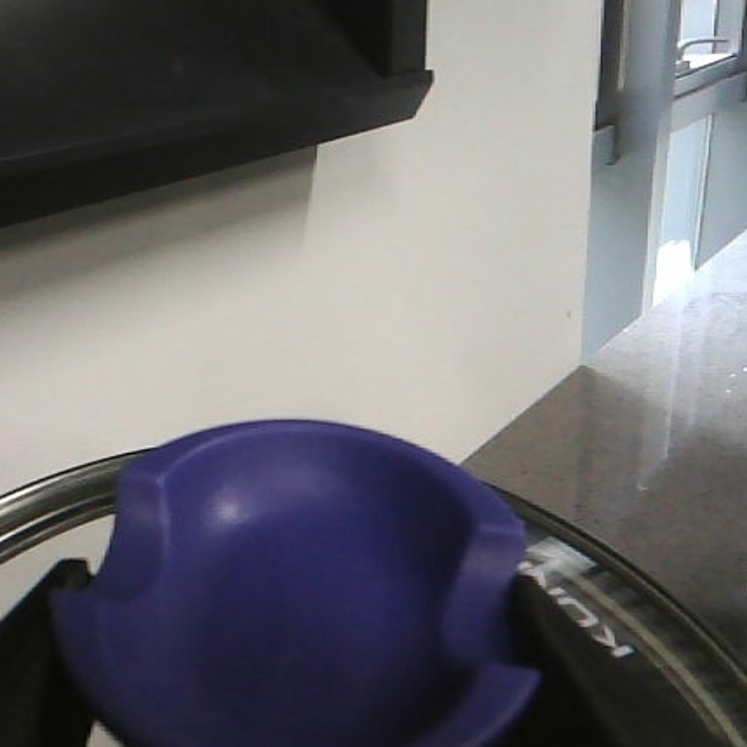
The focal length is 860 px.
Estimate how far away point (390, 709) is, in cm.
10.0
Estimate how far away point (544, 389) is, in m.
0.81
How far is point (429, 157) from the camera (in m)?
0.57
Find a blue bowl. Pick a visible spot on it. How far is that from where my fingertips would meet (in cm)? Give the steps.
Where the fingertips would meet: at (292, 627), depth ≈ 11.6 cm
Blue bowl: at (288, 627), depth ≈ 10.8 cm
Ahead = object depth − fingertip depth = 10.8 − 11.6 = -0.8 cm
Right of the fingertips ≈ -0.1 cm
Down from the fingertips ≈ -0.2 cm
Distance = √(ahead² + right² + down²) = √((-0.8)² + (-0.1)² + (-0.2)²) = 0.8 cm
